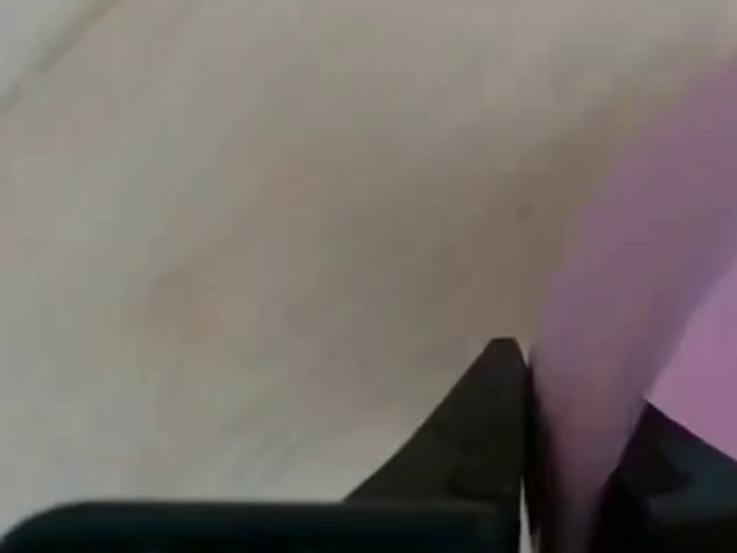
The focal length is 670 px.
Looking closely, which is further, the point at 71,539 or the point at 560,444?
the point at 560,444

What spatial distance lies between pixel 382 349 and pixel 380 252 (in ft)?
0.073

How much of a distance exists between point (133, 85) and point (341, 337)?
0.071 metres

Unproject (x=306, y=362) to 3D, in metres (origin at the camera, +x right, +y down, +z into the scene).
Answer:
(-0.013, 0.019, 0.154)

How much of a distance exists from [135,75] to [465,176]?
0.075m

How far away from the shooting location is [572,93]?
0.149 m

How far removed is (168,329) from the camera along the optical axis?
0.503 feet

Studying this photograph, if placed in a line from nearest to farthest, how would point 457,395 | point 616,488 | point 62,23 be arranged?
point 616,488, point 457,395, point 62,23

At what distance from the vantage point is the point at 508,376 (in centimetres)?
8.5

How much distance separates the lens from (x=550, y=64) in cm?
14.8

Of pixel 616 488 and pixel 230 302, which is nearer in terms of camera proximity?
pixel 616 488

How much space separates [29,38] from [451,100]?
90 mm

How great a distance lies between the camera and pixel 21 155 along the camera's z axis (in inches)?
5.88

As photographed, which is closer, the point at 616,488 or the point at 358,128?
the point at 616,488

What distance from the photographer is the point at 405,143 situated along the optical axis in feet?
0.491

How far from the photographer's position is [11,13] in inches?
5.77

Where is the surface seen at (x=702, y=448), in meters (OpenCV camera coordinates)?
(0.034, 0.017, 0.063)

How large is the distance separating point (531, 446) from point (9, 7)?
138 millimetres

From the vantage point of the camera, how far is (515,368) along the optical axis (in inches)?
3.48

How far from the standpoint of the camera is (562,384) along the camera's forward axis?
8.3 centimetres

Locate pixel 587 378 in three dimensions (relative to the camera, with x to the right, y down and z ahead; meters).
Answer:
(0.028, 0.013, 0.081)

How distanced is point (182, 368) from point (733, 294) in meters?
0.115

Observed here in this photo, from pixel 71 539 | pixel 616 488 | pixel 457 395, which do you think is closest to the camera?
pixel 71 539
